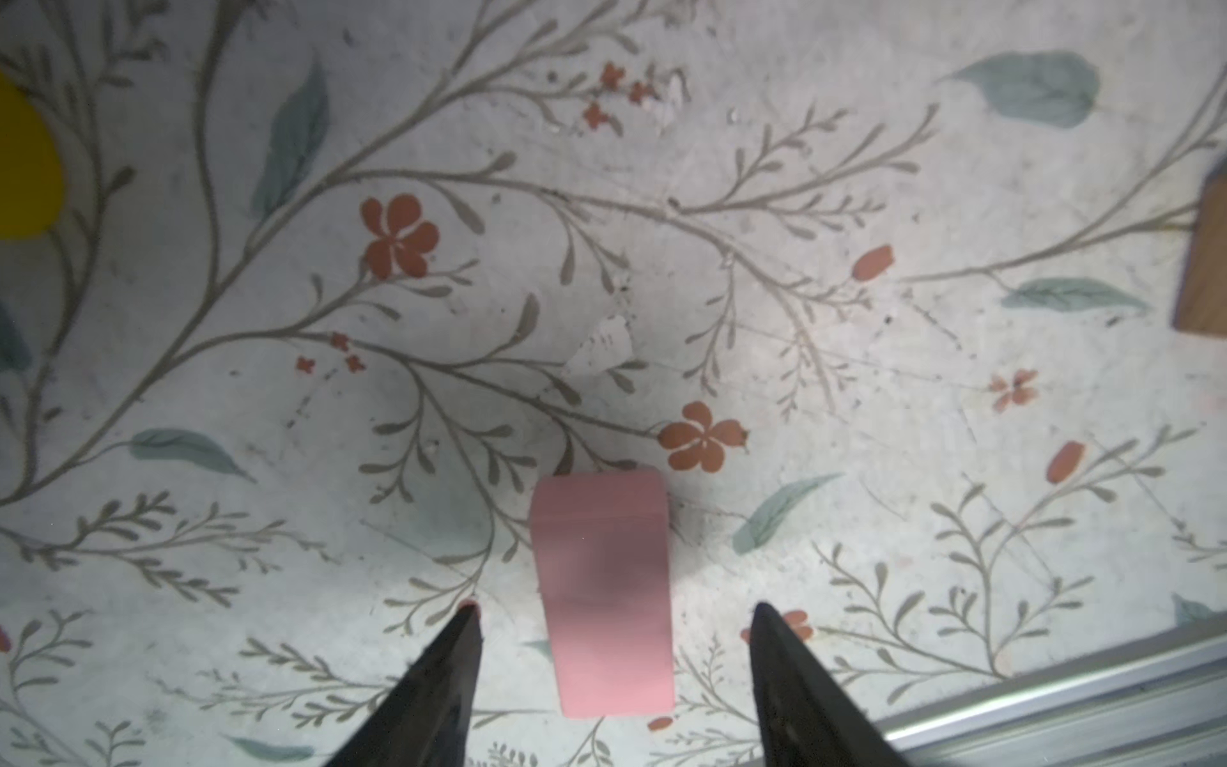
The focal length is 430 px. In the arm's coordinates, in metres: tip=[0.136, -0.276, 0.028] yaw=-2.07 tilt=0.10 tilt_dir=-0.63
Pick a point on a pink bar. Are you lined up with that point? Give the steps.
Pink bar: pixel (604, 592)
Where the gripper would land: (610, 613)
Error right in the image ≈ -0.001 m
Error up in the image ≈ 0.006 m
Image right, in the arm's axes = (cos(yaw), sin(yaw)) = (cos(-2.07), sin(-2.07)) = (-0.479, -0.878)
Image up, in the arm's axes = (-sin(yaw), cos(yaw)) = (0.878, -0.479)
Move = error right * image right + error up * image up = -0.001 * (-0.479, -0.878) + 0.006 * (0.878, -0.479) = (0.006, -0.002) m
Target = tip + move = (0.136, -0.276) + (0.006, -0.002) = (0.142, -0.278) m
Length of the move = sqrt(0.006^2 + (-0.002)^2) = 0.006 m
Lined up (within 0.02 m)? 0.006 < 0.02, so yes
